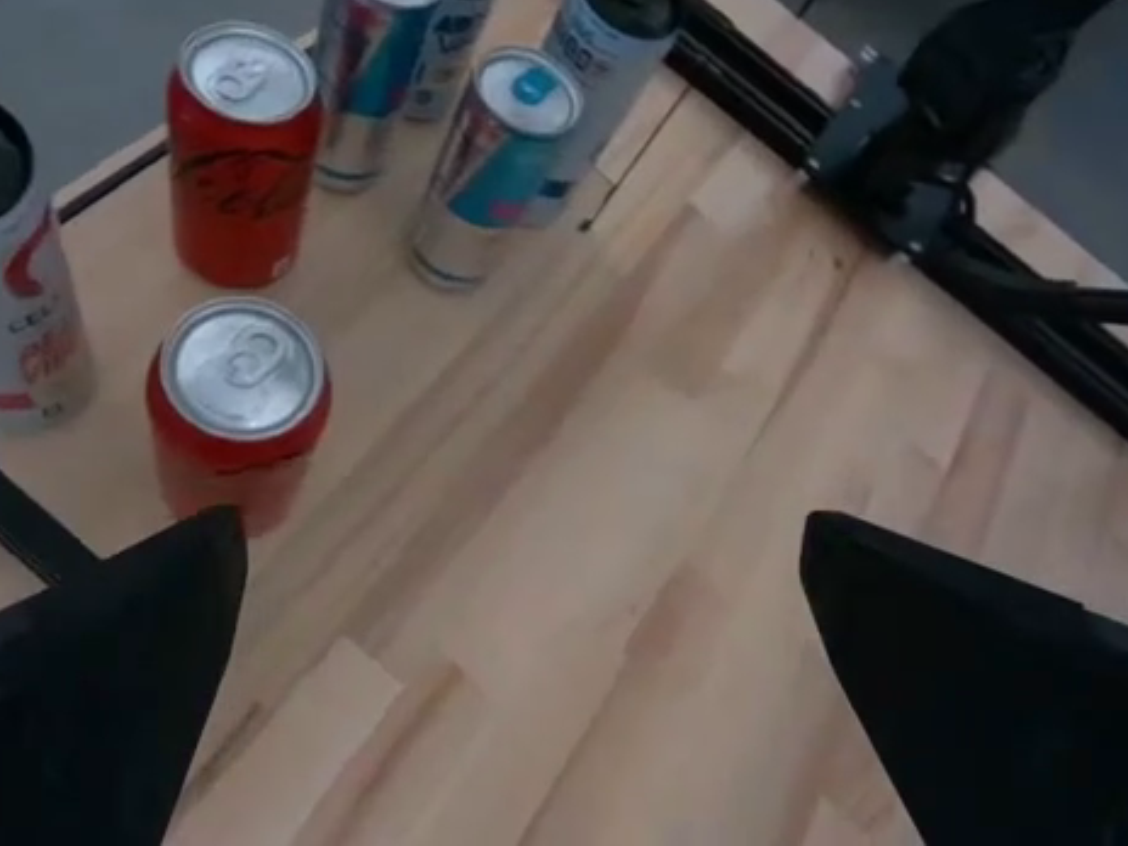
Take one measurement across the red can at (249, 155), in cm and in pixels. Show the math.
Real span ~ 6.0 cm
Endpoints: (171, 155), (312, 155)
Apparent span = 312 - 171 = 141 px
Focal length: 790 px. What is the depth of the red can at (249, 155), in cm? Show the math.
Depth = focal length * real span / apparent span = 790 * 6.0 / 141 = 33.6 cm
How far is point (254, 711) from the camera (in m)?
0.385
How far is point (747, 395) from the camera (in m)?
0.556
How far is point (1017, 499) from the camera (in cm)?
59.9
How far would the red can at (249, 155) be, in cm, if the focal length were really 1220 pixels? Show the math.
Depth = focal length * real span / apparent span = 1220 * 6.0 / 141 = 51.9 cm
